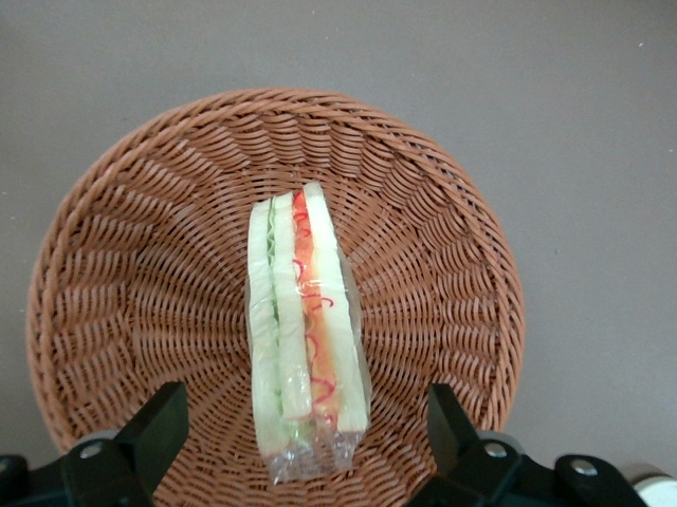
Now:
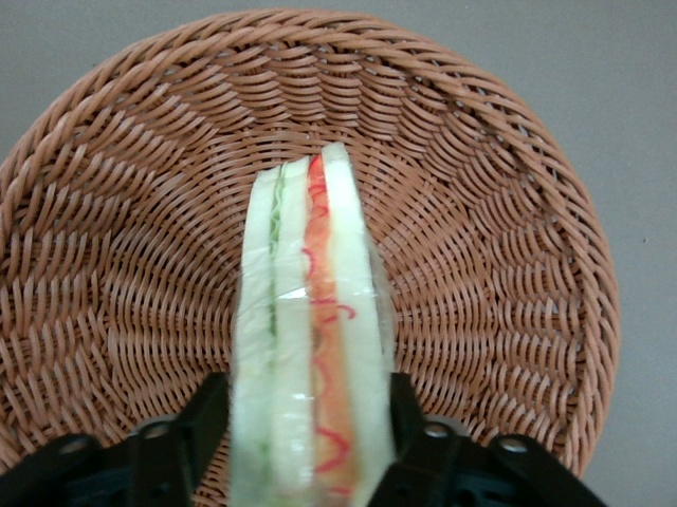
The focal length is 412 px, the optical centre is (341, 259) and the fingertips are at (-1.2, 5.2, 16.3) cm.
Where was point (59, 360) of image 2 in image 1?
[96, 352]
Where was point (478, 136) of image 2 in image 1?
[418, 177]
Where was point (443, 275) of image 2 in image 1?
[398, 281]
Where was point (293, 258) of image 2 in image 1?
[287, 267]
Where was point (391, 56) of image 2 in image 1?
[351, 122]
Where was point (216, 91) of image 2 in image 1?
[222, 143]
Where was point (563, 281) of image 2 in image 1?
[484, 284]
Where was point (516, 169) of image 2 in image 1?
[446, 201]
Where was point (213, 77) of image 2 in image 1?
[220, 134]
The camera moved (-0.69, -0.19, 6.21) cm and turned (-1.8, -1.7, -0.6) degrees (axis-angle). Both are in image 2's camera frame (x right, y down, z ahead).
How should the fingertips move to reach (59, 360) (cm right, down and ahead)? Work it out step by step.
Match in image 1: (96, 352)
Lens distortion: small
Corrected for the turn = (96, 352) rotated by (1.8, 1.7, 0.6) degrees = (113, 335)
Shift in x = 113 - 59 = 54 px
Pixels from centre = 113 - 341 = -228 px
Depth = (focal length * move right - pixels from centre * move ahead) / shift = (412 * (-0.69) - (-228) * 6.21) / 54 = (-284.28 - (-1415.88)) / 54 = 1131.6 / 54 = 21.0 cm
Right of the camera: about -14.5 cm
Down from the camera: about 5.3 cm
From the fingertips = (right, down, depth) - fingertips = (-14.5, 5.3, 21.0) - (-1.2, 5.2, 16.3) = (-13.3, 0.1, 4.7) cm
Between the fingers? no
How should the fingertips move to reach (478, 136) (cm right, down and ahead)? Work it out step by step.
Match in image 1: (418, 177)
Lens distortion: small
Corrected for the turn = (418, 177) rotated by (1.8, 1.7, 0.6) degrees = (432, 164)
Shift in x = 432 - 478 = -46 px
Pixels from centre = 432 - 341 = 91 px
Depth = (focal length * move right - pixels from centre * move ahead) / shift = (412 * (-0.69) - 91 * 6.21) / (-46) = (-284.28 - 565.11) / (-46) = -849.39 / (-46) = 18.5 cm
Right of the camera = (x - centre x) * depth / focal length = (478 - 341) * 18.5 / 412 = 6.2 cm
Down from the camera = (y - centre y) * depth / focal length = (136 - 259) * 18.5 / 412 = -5.5 cm
From the fingertips = (right, down, depth) - fingertips = (6.2, -5.5, 18.5) - (-1.2, 5.2, 16.3) = (7.4, -10.7, 2.2) cm
Between the fingers? no
